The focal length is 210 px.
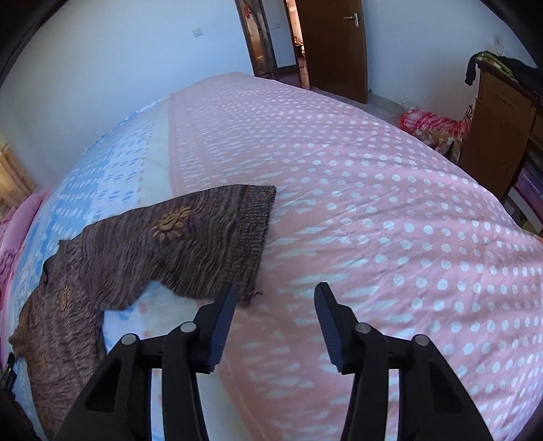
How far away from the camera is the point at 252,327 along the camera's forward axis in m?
0.142

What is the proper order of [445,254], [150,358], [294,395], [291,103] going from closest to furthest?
[150,358] → [294,395] → [445,254] → [291,103]

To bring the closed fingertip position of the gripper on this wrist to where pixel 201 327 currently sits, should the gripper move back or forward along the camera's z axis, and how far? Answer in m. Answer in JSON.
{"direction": "back", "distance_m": 0.053}

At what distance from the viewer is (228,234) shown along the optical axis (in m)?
0.189

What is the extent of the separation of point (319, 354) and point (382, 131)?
0.301 meters

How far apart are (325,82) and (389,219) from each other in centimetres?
251.5

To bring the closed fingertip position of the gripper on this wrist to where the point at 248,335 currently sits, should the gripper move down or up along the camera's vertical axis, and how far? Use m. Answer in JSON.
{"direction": "down", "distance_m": 0.038}

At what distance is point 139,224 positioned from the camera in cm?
23.9

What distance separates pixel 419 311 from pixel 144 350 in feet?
0.554

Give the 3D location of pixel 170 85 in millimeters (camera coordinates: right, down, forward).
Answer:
(-970, -1386, 1401)

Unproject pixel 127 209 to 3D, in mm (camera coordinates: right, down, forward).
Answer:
(-235, -39, 273)

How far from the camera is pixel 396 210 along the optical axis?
17.2 centimetres

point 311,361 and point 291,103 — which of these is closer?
point 311,361

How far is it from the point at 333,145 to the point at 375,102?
1.988 m

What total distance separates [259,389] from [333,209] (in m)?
0.164

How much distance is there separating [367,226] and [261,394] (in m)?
0.159

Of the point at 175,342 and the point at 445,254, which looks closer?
the point at 175,342

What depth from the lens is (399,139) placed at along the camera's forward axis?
9.37 inches

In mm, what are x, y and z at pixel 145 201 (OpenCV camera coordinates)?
(-197, -49, 273)

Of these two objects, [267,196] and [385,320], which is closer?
[385,320]

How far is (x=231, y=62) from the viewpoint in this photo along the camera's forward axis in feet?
4.920

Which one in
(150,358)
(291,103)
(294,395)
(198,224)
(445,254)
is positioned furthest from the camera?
(291,103)

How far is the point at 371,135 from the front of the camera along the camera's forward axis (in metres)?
0.253

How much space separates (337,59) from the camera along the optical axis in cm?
151.9

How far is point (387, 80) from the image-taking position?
4.233ft

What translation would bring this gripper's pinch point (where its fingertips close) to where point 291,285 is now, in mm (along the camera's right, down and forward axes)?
(12, 4, 27)

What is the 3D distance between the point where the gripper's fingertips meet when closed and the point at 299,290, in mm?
31
